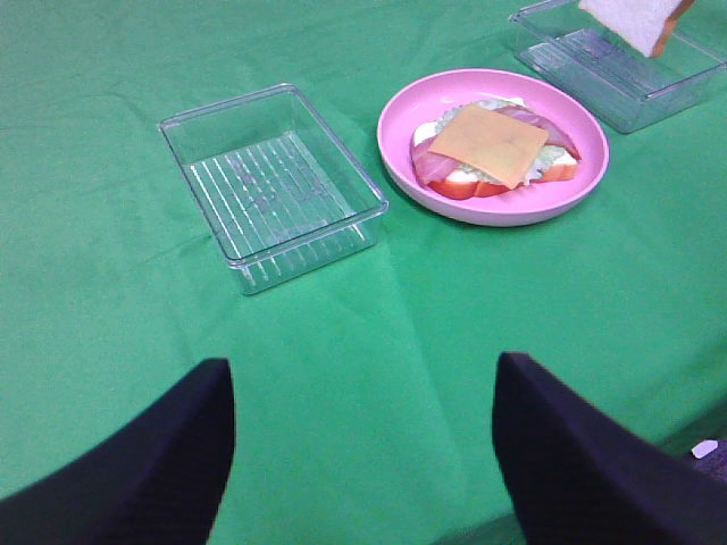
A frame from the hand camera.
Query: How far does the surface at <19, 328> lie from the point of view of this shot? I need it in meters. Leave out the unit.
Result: 0.42
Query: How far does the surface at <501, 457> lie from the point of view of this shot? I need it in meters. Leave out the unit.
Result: 0.12
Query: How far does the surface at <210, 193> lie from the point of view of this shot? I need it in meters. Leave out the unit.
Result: 0.51
